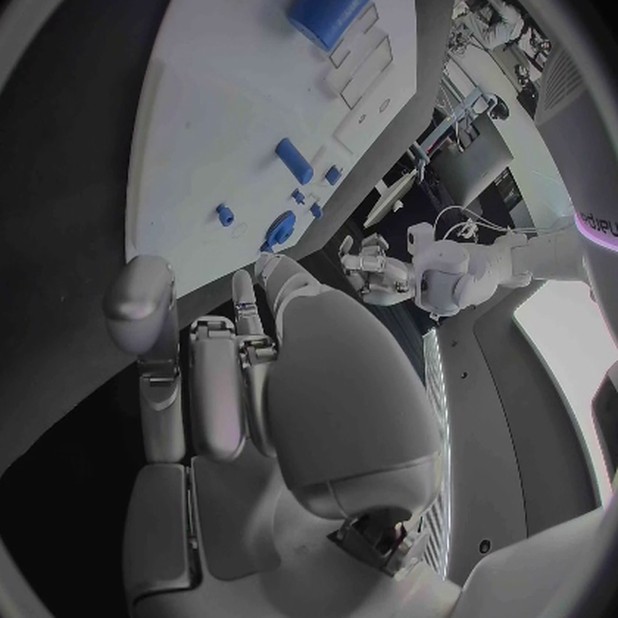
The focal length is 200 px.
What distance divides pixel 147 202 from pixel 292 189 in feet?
0.675

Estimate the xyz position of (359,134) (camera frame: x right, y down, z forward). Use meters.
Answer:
(0.083, -0.218, 0.263)

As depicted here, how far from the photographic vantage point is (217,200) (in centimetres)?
14.9

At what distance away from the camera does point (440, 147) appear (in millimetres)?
1142

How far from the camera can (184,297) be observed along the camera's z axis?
256mm

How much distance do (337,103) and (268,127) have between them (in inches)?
4.06

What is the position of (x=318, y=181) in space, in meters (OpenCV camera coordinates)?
(0.017, -0.161, 0.290)

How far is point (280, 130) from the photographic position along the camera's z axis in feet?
0.475

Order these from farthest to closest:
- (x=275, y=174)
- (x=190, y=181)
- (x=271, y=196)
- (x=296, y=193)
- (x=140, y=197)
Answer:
(x=296, y=193)
(x=271, y=196)
(x=275, y=174)
(x=190, y=181)
(x=140, y=197)

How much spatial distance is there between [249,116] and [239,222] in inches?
4.94

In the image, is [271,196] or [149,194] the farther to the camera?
[271,196]

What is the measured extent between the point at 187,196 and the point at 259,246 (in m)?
0.212

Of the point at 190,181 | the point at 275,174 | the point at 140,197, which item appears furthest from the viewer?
the point at 275,174

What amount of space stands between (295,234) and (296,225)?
0.113ft

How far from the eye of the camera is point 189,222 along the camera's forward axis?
0.458 ft

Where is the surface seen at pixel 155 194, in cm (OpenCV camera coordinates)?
(-9.6, -5.9, 9.4)

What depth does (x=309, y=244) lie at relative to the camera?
646 mm

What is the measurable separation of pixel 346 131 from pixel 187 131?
0.718 feet

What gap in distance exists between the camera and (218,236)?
212 millimetres

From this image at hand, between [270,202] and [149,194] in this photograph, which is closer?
[149,194]

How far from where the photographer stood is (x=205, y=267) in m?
0.236

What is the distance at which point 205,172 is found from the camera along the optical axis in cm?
11.8

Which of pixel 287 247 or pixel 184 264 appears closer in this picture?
pixel 184 264
